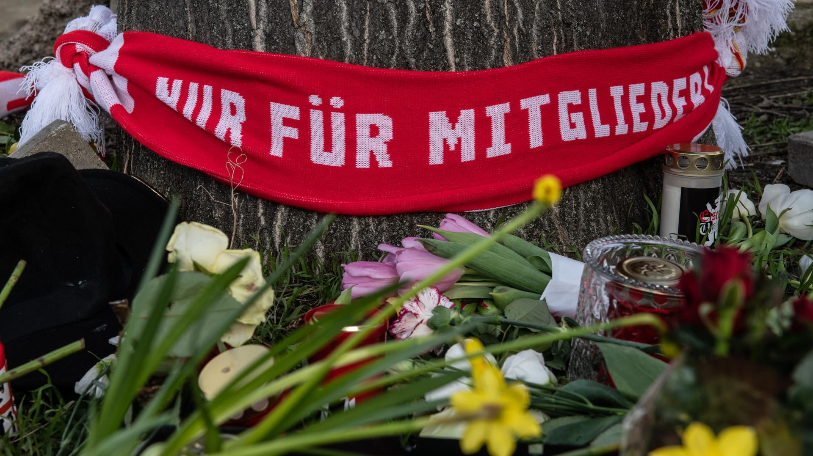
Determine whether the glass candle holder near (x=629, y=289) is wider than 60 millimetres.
yes

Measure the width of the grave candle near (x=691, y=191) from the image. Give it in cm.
6.9 centimetres

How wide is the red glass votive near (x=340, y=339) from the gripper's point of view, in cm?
7.7 centimetres

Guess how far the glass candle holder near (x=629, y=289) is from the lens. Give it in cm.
82.4 centimetres

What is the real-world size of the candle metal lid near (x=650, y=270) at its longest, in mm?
57 millimetres

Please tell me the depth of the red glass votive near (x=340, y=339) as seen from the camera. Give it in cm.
84.9 centimetres

